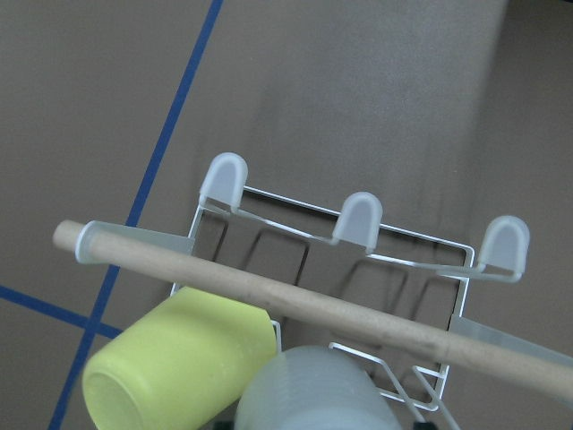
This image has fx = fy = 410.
The spot at pixel (93, 277) appears at a camera distance of 14.2 inches.
A straight line from the spot at pixel (93, 277) to the spot at pixel (474, 413) would be 13.2 inches long.
The photo places the spot at pixel (267, 132) at a depth of 14.4 inches.
Straight-line distance, the spot at pixel (344, 49) to the spot at pixel (267, 132): 4.0 inches.
The camera depth at the spot at pixel (505, 304) is 13.3 inches.
Seen from the camera, the spot at pixel (474, 413) lies at a depth of 13.0 inches.
The estimated depth of the spot at pixel (276, 202) from the camera is 14.0 inches.
